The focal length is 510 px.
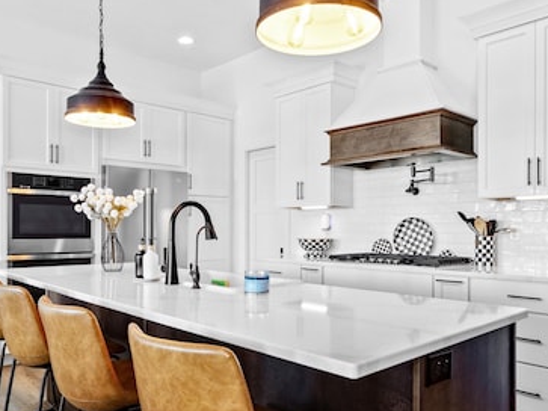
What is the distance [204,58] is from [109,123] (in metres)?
2.91

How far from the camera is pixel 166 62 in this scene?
6012 mm

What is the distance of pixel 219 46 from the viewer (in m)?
5.54

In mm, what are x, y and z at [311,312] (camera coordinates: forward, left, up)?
(1709, -125, -358)

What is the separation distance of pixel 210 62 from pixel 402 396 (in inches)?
209

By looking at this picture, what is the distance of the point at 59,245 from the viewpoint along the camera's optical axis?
14.8 feet

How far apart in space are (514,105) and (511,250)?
0.99 m

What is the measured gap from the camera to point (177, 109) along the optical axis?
5.46 metres

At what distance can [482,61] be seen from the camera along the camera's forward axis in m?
3.40

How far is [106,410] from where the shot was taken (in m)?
1.71

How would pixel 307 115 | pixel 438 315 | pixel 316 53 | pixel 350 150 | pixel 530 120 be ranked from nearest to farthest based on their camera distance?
1. pixel 438 315
2. pixel 316 53
3. pixel 530 120
4. pixel 350 150
5. pixel 307 115

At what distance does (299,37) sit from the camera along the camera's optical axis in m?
2.07

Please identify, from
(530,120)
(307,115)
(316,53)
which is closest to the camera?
(316,53)

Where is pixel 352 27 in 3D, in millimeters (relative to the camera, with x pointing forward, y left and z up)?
(2014, -303, 689)

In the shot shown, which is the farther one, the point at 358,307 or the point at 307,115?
the point at 307,115

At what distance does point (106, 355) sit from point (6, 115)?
132 inches

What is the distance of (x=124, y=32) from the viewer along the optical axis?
512 cm

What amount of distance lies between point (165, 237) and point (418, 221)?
2569 mm

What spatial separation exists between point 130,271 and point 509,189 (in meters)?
2.46

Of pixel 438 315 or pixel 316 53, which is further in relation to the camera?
pixel 316 53

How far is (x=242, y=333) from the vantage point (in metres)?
1.37

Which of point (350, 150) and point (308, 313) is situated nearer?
point (308, 313)

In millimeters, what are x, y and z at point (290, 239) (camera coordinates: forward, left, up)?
(5295, -167, -354)
